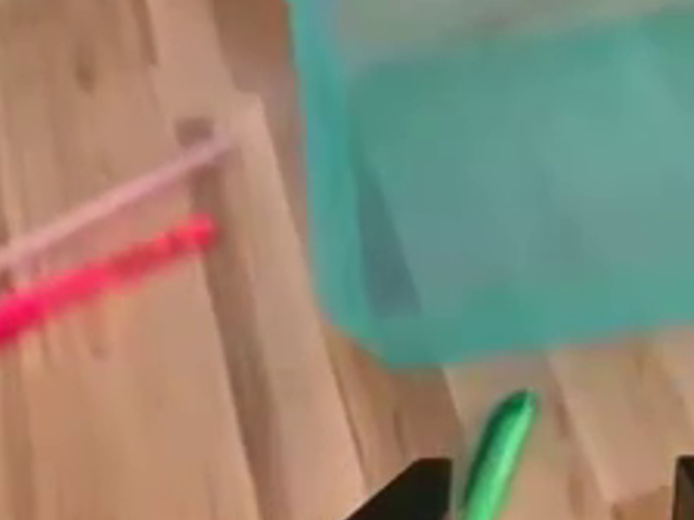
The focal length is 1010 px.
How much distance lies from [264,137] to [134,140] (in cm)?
6.6

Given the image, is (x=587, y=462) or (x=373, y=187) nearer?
(x=587, y=462)

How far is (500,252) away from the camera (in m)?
0.445

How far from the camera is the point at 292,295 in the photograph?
0.457 m

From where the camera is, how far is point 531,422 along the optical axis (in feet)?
1.318

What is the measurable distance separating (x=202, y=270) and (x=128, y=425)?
0.255 feet

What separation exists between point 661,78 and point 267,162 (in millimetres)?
192

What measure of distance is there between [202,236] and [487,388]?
0.153 meters

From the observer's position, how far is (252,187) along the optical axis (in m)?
0.489

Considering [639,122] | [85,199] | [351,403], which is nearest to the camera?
[351,403]

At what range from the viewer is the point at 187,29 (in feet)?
1.792

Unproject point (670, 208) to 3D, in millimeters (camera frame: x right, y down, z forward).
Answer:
(145, -23, 438)

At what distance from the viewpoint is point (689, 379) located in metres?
0.396

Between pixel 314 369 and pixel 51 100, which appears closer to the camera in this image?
pixel 314 369

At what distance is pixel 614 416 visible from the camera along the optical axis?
15.58 inches

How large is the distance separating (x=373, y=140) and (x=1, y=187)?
0.601 ft

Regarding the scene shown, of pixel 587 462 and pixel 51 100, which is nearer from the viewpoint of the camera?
pixel 587 462

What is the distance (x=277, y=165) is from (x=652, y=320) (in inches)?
7.59

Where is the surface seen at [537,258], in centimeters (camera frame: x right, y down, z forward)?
(8.5, -0.1, 43.9)

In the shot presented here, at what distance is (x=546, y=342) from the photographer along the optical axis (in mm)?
419

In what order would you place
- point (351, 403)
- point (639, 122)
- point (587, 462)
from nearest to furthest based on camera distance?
point (587, 462) < point (351, 403) < point (639, 122)

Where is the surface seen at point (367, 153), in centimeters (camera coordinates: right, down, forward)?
(1.1, -5.0, 48.6)

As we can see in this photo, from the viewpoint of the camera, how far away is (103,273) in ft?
1.560
